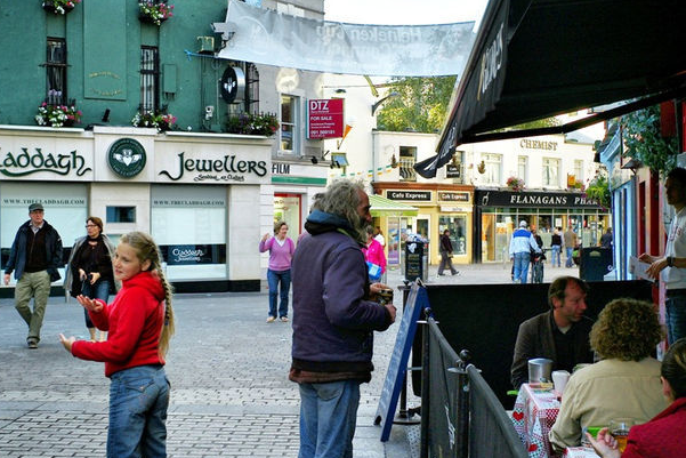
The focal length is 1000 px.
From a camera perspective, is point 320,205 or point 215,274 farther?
point 215,274

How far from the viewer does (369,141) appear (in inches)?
2080

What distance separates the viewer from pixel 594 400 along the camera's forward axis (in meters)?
4.47

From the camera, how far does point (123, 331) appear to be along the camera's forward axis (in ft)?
16.2

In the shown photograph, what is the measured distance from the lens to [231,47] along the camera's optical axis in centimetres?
1353

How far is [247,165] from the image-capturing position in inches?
1170

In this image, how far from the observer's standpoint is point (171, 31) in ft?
93.6

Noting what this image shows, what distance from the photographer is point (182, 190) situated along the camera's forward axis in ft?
95.5

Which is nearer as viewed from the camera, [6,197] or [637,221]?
[637,221]

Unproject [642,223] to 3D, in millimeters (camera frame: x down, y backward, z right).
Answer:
(-110, -19108, 5760)

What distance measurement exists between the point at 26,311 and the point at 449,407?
35.9ft

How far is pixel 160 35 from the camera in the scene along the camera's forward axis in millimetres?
28364

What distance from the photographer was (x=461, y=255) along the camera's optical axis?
55.0 m

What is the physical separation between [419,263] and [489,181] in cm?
2772

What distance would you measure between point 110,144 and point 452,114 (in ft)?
70.1

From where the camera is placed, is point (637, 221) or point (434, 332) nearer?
point (434, 332)

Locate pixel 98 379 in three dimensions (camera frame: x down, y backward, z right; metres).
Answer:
(1.67, -11.18, -2.71)

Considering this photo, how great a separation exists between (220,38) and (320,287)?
24.8m

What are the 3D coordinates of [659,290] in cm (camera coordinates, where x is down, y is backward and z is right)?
(77, -1243, 396)

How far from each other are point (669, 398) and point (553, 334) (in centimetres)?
312

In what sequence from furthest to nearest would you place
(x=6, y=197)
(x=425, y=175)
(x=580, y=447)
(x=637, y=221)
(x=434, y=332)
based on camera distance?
(x=6, y=197) → (x=637, y=221) → (x=425, y=175) → (x=434, y=332) → (x=580, y=447)

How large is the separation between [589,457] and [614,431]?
16cm

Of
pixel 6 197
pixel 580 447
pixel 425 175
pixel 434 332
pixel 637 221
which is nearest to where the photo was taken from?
pixel 580 447
